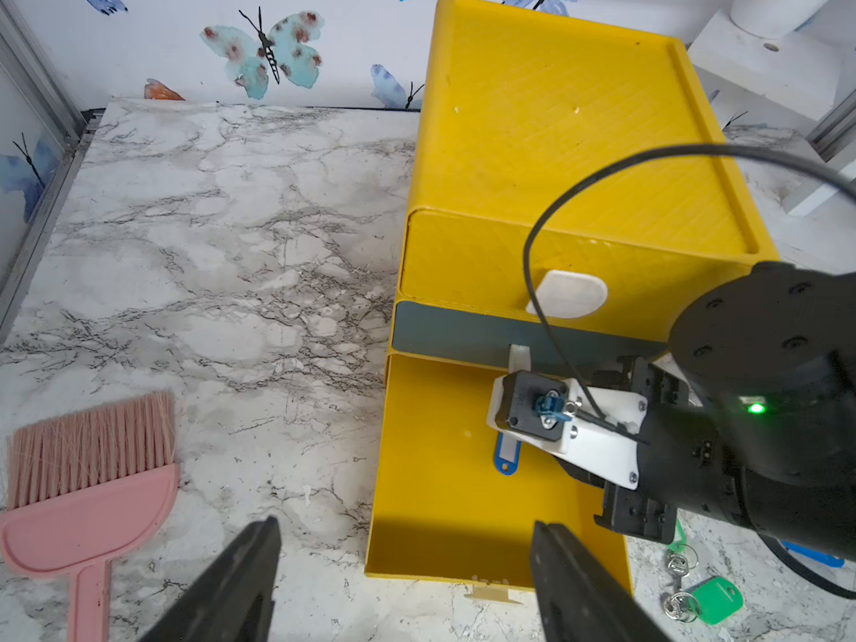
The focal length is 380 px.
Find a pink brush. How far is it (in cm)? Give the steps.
Position in the image: (92, 490)
Endpoints: (9, 508), (156, 529)
Size in the image = √((156 - 9)² + (529 - 508)²) = 148 px
Real size ≈ 11.1 cm
Depth = focal length × real size / size in the image = 380 × 11.1 / 148 = 28.5 cm
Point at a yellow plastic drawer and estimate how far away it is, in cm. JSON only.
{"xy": [452, 516], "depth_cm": 32.0}
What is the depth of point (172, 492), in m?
0.306
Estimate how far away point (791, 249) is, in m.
0.492
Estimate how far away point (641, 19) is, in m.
0.526
